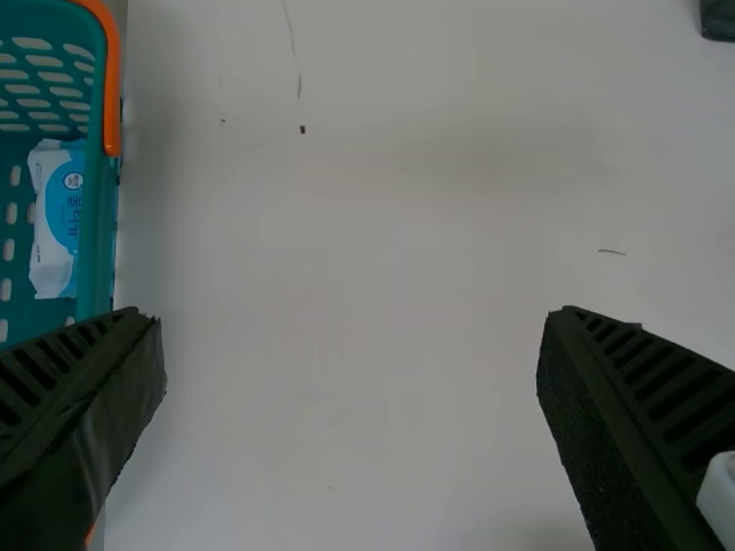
viewer distance to the surface at (494, 272):
38.8 cm
which nearer the surface at (352, 427) vs the blue-and-white packet:
the surface at (352, 427)
